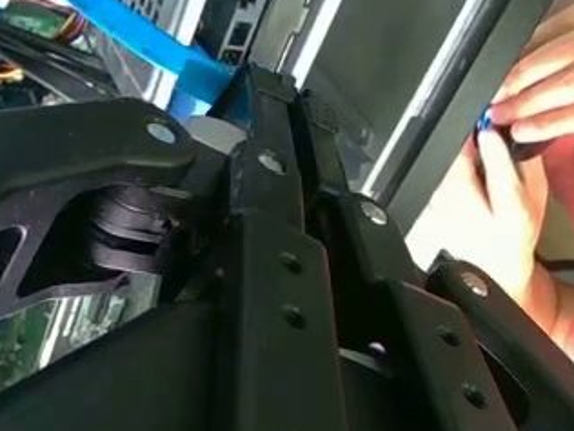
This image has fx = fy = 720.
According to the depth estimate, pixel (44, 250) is 104 mm from the camera.
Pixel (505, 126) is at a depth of 495 mm.
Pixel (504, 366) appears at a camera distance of 111 mm.
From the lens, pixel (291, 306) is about 84 mm away.
